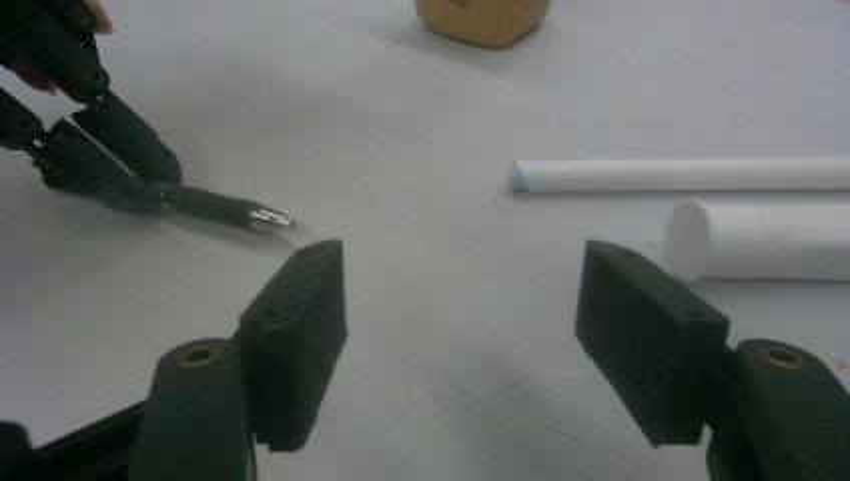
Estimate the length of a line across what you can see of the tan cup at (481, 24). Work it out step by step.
Actual span ≈ 6.8 cm
Endpoints: (426, 24), (536, 24)
Apparent span = 536 - 426 = 110 px
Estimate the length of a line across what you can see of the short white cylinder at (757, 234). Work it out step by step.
Actual span ≈ 2.3 cm
Endpoints: (757, 205), (757, 277)
Apparent span = 277 - 205 = 72 px
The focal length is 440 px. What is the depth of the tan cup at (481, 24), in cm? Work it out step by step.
Distance from the camera = focal length * actual span / apparent span = 440 * 6.8 / 110 = 27.2 cm
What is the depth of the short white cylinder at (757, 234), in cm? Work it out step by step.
Distance from the camera = focal length * actual span / apparent span = 440 * 2.3 / 72 = 14.1 cm
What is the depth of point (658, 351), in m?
0.072
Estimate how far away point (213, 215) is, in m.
0.171
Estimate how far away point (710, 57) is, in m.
0.244
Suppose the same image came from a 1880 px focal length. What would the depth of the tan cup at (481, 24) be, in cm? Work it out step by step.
Distance from the camera = focal length * actual span / apparent span = 1880 * 6.8 / 110 = 116.2 cm
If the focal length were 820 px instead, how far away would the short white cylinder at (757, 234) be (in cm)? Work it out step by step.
Distance from the camera = focal length * actual span / apparent span = 820 * 2.3 / 72 = 26.2 cm
